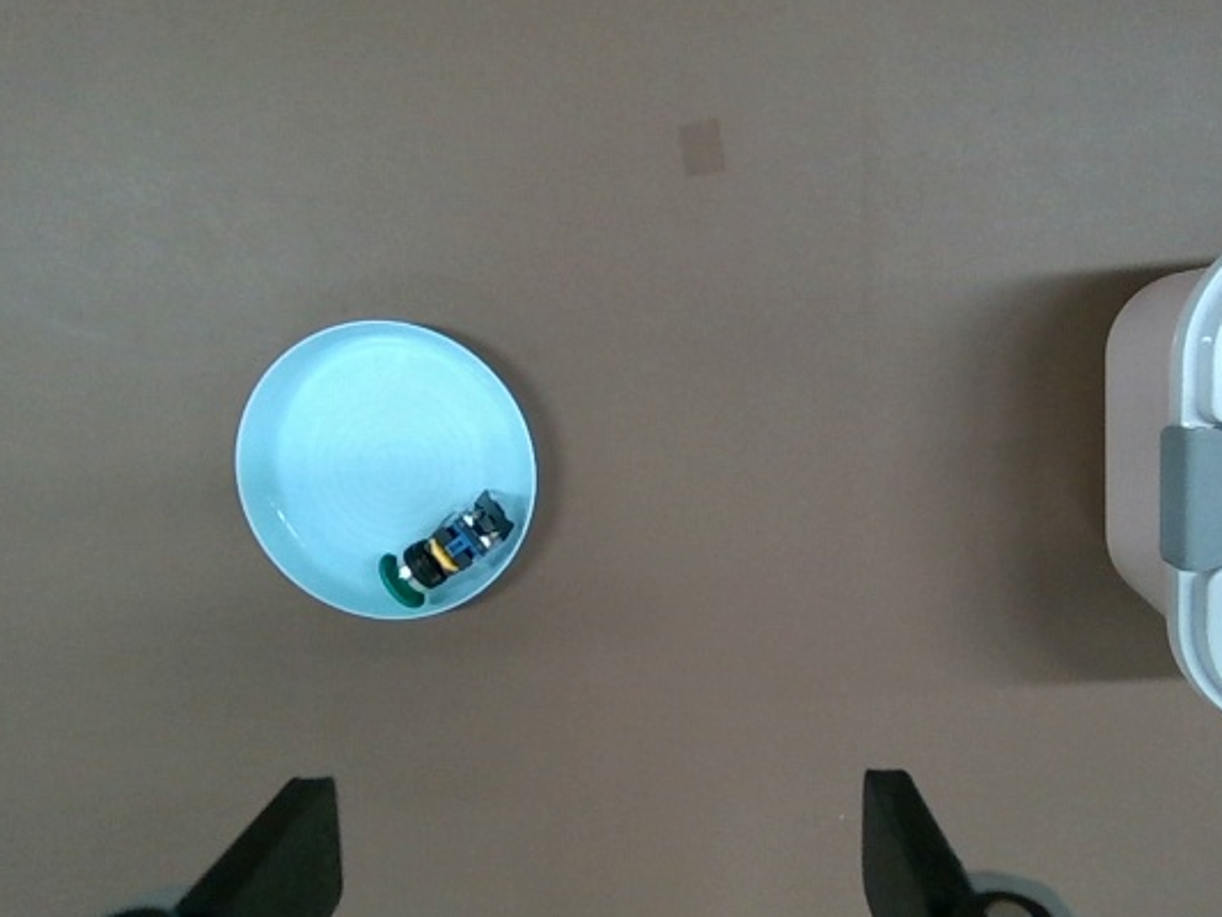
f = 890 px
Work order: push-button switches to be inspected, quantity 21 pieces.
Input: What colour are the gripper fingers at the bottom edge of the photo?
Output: The gripper fingers are black.
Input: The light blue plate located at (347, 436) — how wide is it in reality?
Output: Approximately 18.6 cm.
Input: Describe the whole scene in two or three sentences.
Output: A round, light blue plate sits on a plain brown surface, with a small part with a green round end resting inside it. At the right edge, a container with a white rim and a grey latch is partly in view. Two dark gripper fingers reach in from the bottom of the picture.
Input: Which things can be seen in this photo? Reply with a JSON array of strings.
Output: ["round plate", "small part with a round end", "container with a latch", "two gripper fingers"]
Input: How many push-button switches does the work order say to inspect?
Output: The work order says to inspect 21 pieces.
